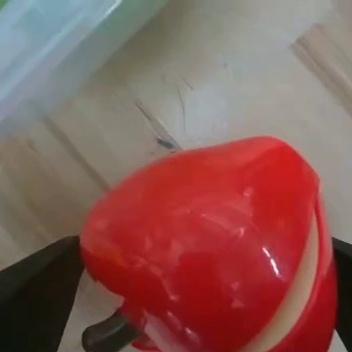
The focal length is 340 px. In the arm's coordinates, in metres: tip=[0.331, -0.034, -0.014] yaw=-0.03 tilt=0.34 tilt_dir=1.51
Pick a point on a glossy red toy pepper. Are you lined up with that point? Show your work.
Glossy red toy pepper: pixel (215, 253)
Spot straight below the gripper: (195, 246)
Gap right in the picture ~ 0.001 m
Gap up in the picture ~ 0.006 m, after correcting for the viewing angle (in raw pixels, the point is below the landing spot)
Picture right, in the arm's axes = (cos(yaw), sin(yaw)) = (cos(-0.03), sin(-0.03)) = (1.000, -0.030)
Picture up, in the arm's axes = (-sin(yaw), cos(yaw)) = (0.030, 1.000)
Move = gap right * picture right + gap up * picture up = 0.001 * (1.000, -0.030) + 0.006 * (0.030, 1.000) = (0.001, 0.006) m
Goal = tip + move = (0.331, -0.034) + (0.001, 0.006) = (0.332, -0.028) m
Length of the move = sqrt(0.001**2 + 0.006**2) = 0.006 m
Lined up (within 0.02 m)? 0.006 < 0.02, so yes
